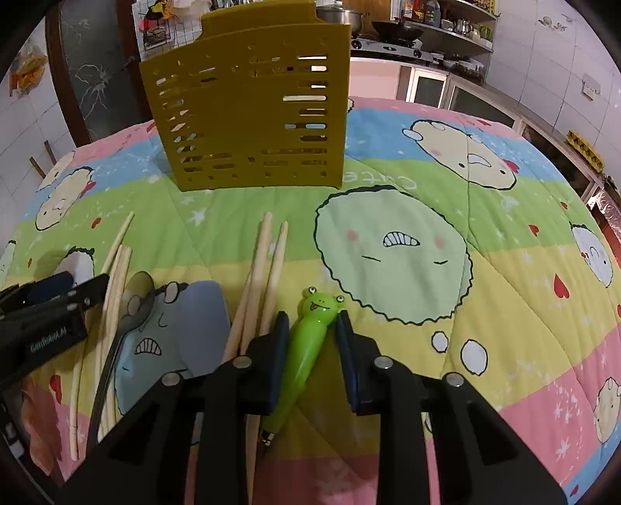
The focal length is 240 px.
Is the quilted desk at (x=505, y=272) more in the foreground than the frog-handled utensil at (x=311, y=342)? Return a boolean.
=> False
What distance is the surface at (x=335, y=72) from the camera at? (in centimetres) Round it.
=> About 12 cm.
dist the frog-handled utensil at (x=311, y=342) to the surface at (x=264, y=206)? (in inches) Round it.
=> About 4 in.
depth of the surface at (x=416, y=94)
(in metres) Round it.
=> About 1.06 m.
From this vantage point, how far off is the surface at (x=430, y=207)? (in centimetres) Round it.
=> About 18 cm.
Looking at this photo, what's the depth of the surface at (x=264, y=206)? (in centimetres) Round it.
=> About 18 cm.
